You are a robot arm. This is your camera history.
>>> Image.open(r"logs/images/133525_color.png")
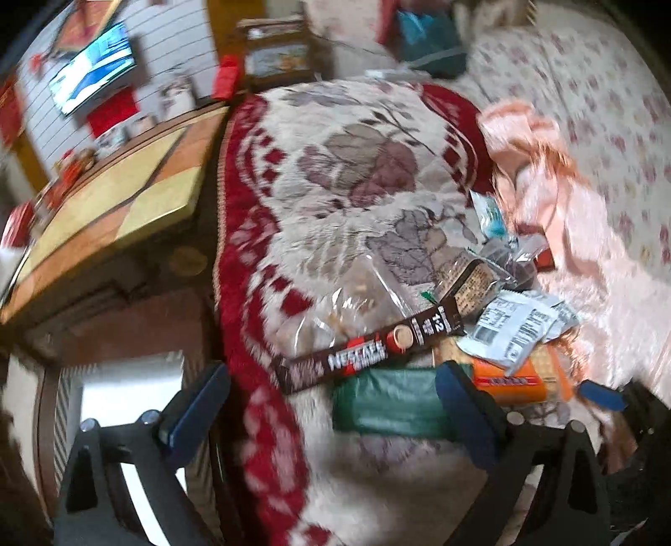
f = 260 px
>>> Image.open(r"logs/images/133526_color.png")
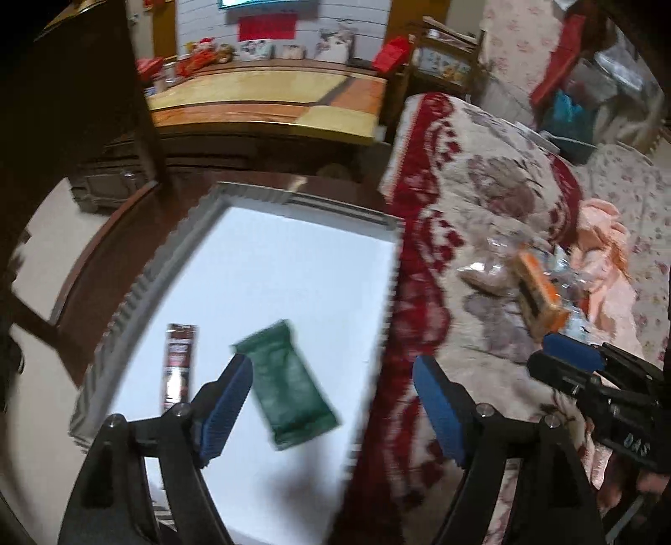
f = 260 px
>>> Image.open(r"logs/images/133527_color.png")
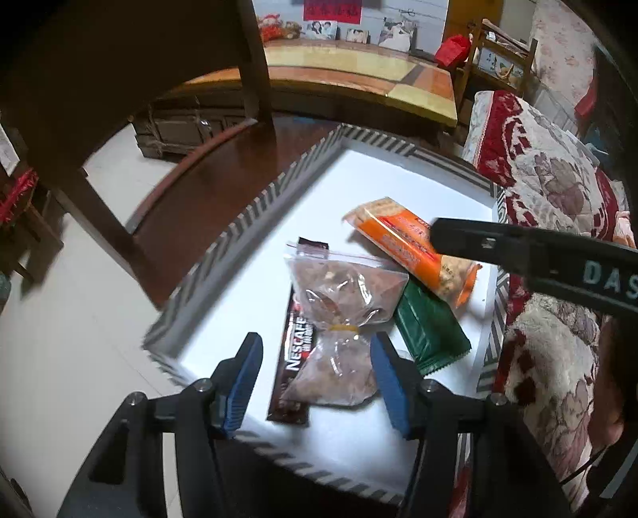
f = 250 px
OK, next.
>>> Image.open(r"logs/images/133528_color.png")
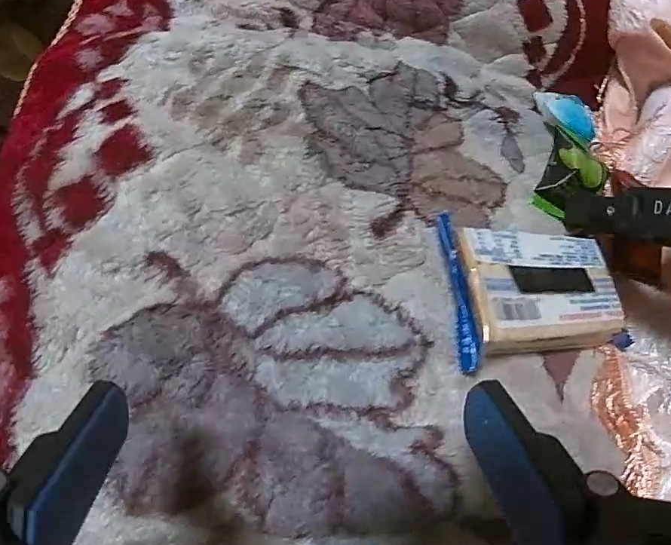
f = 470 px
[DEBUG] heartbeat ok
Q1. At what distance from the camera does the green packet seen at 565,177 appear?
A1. approximately 256 millimetres

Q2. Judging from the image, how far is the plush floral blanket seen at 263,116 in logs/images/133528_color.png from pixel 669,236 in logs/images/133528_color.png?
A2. approximately 211 millimetres

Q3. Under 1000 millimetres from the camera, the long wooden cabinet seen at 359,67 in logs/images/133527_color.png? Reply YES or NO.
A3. YES

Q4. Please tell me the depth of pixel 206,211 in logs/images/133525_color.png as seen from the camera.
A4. approximately 429 millimetres

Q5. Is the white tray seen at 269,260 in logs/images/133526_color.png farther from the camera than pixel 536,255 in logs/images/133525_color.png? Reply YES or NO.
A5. YES

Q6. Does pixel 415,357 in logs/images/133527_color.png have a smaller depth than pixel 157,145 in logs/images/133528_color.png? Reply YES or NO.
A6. YES

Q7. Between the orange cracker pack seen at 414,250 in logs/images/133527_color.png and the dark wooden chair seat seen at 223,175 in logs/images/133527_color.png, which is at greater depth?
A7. the dark wooden chair seat

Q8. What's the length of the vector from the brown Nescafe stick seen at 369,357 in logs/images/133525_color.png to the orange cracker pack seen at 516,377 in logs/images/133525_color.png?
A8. approximately 114 millimetres

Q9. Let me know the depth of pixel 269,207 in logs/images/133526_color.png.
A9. approximately 291 millimetres

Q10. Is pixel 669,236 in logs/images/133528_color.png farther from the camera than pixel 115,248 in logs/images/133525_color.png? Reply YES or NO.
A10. NO

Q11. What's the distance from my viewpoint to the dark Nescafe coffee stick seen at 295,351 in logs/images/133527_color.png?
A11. approximately 160 millimetres

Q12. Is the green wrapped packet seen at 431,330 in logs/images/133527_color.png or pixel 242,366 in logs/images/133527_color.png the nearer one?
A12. pixel 242,366 in logs/images/133527_color.png

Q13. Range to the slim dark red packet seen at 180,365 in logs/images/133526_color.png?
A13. approximately 184 millimetres

